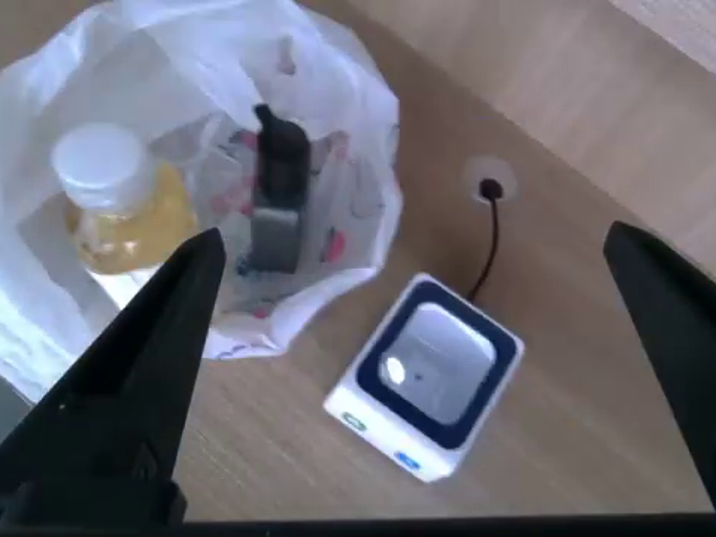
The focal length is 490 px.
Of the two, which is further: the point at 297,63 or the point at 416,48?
the point at 416,48

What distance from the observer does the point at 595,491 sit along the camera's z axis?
38.3 centimetres

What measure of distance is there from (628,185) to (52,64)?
49.1cm

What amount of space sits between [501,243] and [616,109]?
0.151 meters

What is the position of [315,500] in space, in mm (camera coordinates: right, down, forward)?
(-30, 163, 341)

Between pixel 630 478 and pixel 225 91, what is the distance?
0.468 m

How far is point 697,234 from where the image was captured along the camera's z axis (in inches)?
17.31

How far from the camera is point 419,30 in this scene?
475 millimetres

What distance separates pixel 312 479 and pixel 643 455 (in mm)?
282

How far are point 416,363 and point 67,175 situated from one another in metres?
0.233

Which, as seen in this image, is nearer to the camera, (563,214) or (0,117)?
(0,117)

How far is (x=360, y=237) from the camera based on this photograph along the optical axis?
0.348m

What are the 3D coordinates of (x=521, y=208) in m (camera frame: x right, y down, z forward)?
(0.164, -0.061, 0.480)

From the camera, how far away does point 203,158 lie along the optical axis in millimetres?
423

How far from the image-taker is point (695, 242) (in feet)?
1.466

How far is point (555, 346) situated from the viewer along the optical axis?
0.428 meters

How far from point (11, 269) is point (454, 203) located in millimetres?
351

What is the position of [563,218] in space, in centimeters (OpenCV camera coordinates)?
(20.9, -5.1, 48.4)

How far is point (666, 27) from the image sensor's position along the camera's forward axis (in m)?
0.199

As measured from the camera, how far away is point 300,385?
0.372 meters

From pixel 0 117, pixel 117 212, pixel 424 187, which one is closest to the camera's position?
pixel 117 212

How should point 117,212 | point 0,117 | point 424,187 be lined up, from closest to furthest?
1. point 117,212
2. point 0,117
3. point 424,187
